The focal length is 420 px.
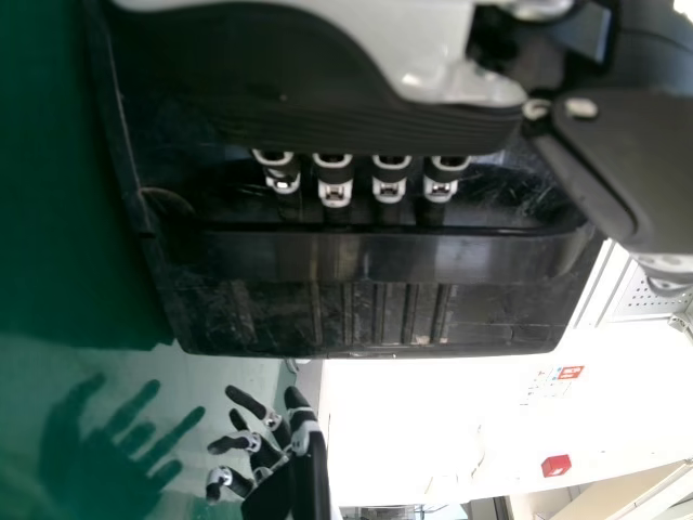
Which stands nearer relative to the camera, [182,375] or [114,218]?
[114,218]

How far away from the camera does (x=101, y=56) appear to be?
0.135m

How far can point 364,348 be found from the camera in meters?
0.240

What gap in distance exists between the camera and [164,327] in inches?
9.57

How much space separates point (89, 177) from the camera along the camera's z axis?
16.1 centimetres

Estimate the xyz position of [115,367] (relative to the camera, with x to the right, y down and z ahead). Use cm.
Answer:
(-12.5, 6.1, 19.0)

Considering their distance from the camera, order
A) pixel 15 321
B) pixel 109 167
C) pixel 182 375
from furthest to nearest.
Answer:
pixel 182 375 > pixel 109 167 > pixel 15 321

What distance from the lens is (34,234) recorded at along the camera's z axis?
130 mm

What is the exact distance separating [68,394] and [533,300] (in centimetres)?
23.8

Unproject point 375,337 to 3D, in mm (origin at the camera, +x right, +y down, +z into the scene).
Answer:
(10, 50, 235)

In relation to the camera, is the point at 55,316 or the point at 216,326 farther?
the point at 216,326

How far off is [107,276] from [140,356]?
5.8 cm

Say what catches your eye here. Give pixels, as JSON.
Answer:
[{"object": "handle", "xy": [379, 259]}]

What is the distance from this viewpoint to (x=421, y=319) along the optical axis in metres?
0.226

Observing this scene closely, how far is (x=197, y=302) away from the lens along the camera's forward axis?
219 mm

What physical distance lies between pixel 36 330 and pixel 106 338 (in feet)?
0.169

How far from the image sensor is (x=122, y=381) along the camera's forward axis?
0.196 meters

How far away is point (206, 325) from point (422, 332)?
0.407ft
